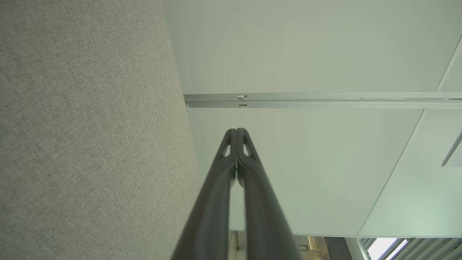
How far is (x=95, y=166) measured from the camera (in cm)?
15.3

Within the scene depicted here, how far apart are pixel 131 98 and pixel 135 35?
8.0 cm

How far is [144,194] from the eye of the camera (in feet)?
0.73

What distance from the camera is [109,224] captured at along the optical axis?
0.17m

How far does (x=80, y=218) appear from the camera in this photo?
0.14m

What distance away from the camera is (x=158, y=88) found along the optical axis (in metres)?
0.27

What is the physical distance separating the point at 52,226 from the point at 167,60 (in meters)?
0.27

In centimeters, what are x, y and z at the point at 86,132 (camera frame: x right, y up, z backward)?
(-12.2, -0.7, -14.5)

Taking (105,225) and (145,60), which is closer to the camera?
(105,225)

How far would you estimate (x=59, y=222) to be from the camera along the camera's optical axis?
0.12 m

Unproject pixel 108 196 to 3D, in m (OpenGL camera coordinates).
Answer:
(-0.118, -0.070, -0.166)

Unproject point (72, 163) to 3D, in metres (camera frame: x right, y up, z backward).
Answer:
(-0.124, -0.030, -0.133)

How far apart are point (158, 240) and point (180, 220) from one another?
0.10 m

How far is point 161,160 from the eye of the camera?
0.28 metres

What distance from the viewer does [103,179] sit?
0.532 ft

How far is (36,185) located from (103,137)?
0.06 m

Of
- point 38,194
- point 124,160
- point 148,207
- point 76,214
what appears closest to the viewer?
point 38,194

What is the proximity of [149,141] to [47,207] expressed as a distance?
5.14 inches

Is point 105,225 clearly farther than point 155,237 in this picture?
No

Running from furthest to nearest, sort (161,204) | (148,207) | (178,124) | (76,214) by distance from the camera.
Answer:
(178,124) > (161,204) > (148,207) > (76,214)

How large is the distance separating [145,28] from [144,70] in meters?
0.06

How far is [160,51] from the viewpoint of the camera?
283 mm

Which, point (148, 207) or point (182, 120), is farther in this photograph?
point (182, 120)
